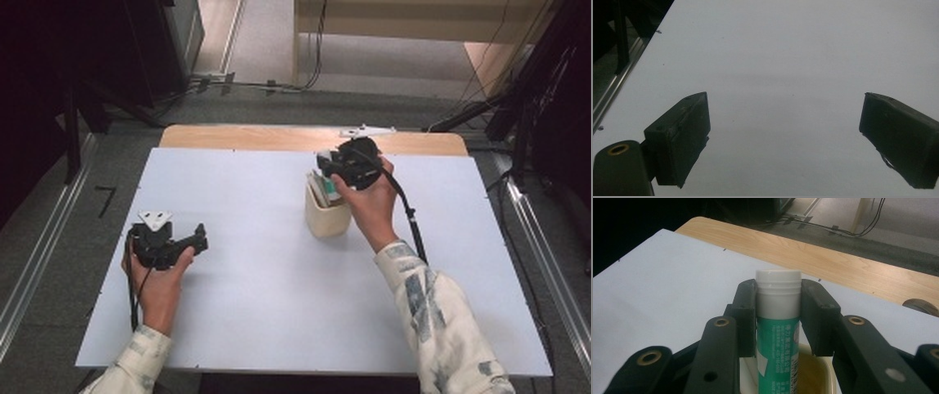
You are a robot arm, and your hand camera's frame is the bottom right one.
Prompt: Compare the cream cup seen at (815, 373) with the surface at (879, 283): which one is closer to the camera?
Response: The cream cup seen at (815, 373) is closer.

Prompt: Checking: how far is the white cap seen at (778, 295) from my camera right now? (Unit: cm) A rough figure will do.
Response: Looks like 9 cm.

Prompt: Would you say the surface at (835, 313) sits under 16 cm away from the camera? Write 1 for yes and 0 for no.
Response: 1

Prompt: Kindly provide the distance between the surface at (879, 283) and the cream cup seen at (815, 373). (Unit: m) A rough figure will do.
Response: Just about 0.25 m.

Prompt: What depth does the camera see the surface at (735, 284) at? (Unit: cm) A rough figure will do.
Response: About 31 cm from the camera.

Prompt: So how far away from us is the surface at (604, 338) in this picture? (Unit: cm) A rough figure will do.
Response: 27 cm, roughly.

